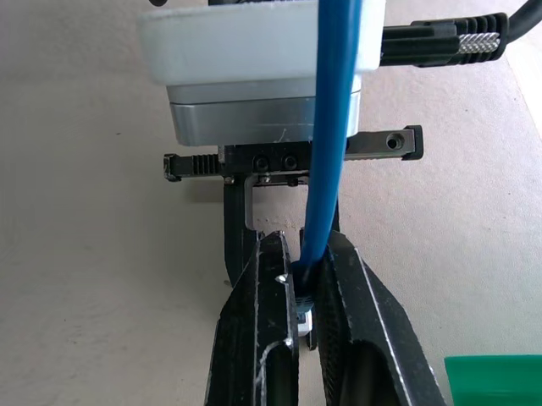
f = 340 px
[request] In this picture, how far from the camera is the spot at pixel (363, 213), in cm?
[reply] 16.6 cm
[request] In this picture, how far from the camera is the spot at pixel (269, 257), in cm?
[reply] 7.6 cm
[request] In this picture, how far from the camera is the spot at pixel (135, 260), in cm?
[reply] 15.5 cm
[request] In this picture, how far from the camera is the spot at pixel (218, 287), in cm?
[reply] 15.1 cm
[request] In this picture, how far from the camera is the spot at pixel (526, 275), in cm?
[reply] 15.2 cm
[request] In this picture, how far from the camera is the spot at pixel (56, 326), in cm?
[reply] 14.4 cm
